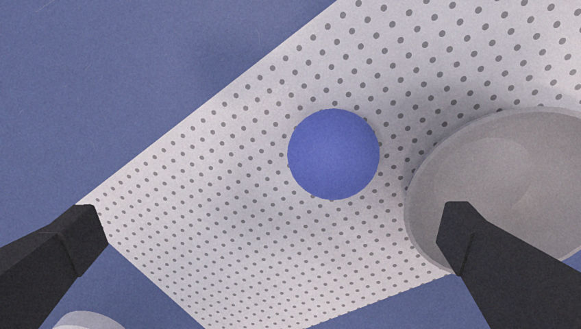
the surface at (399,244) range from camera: 0.241 m.
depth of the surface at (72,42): 0.197 m.
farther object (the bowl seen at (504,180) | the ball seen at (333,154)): The bowl.
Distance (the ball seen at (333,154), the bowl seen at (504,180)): 0.139 m.
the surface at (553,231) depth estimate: 0.198 m.
